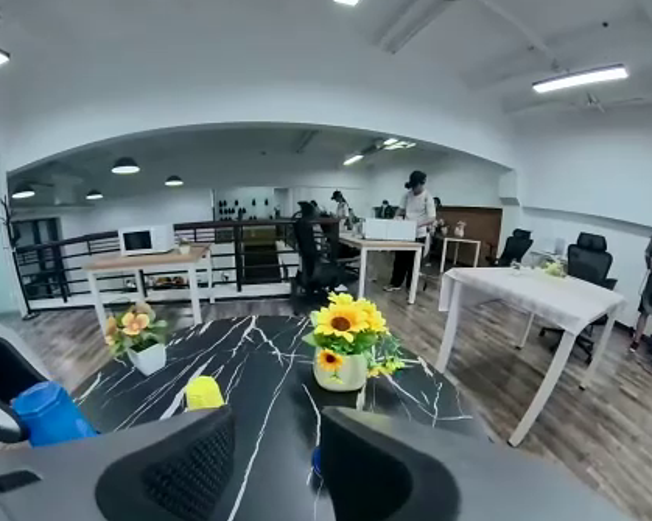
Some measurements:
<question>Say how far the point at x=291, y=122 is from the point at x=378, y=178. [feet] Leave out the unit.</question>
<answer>12</answer>
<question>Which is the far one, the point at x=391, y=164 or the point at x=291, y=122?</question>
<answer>point at x=391, y=164</answer>
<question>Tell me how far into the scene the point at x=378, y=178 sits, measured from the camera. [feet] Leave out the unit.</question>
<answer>19</answer>
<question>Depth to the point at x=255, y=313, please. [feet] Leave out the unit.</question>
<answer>8</answer>
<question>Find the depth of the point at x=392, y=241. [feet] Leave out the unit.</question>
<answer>10</answer>
